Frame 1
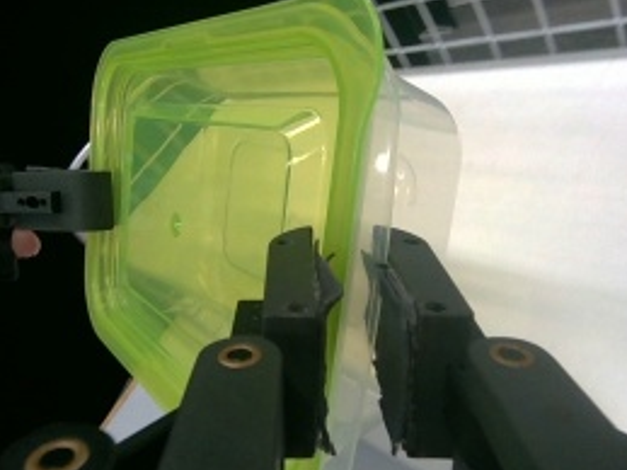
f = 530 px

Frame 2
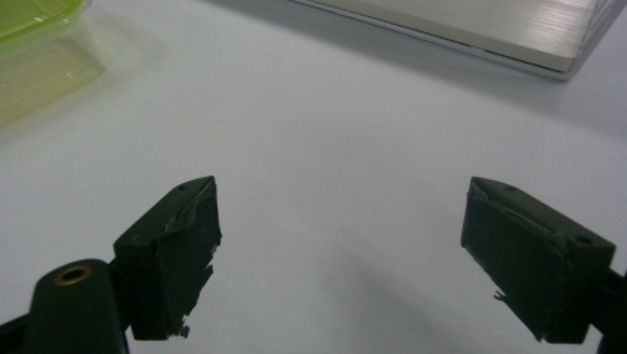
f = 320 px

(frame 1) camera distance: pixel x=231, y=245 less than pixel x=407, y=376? No.
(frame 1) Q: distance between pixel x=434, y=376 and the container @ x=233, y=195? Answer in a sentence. The real-world distance between pixel x=434, y=376 and the container @ x=233, y=195 is approximately 13.2 cm.
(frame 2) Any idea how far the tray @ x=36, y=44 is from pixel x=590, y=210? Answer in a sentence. The Euclidean distance from the tray @ x=36, y=44 to pixel x=590, y=210 measures 32.3 cm.
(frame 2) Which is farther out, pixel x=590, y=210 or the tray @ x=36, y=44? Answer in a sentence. Between pixel x=590, y=210 and the tray @ x=36, y=44, the one lying at greater depth is the tray @ x=36, y=44.
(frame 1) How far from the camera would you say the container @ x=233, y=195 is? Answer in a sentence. The container @ x=233, y=195 is at a depth of 19.4 cm.
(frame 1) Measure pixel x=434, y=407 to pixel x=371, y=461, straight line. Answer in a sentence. Measured point to point, pixel x=434, y=407 and pixel x=371, y=461 are 32.4 cm apart.
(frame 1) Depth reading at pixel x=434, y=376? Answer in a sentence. The camera depth at pixel x=434, y=376 is 7.5 cm.
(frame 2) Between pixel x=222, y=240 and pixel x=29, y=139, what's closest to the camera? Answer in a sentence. Looking at pixel x=222, y=240 and pixel x=29, y=139, the camera sits closer to pixel x=222, y=240.
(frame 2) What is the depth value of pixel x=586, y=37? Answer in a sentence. Pixel x=586, y=37 lies at roughly 20.6 cm from the camera.
